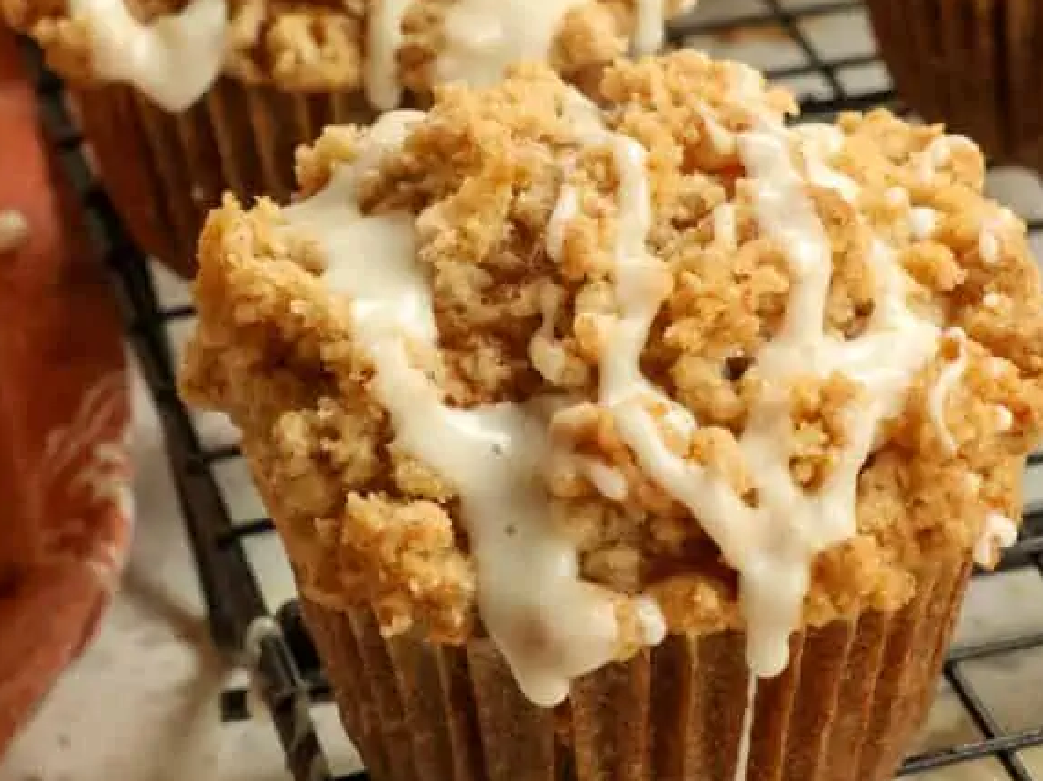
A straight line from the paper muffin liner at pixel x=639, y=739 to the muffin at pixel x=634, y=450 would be 0.034 meters long.
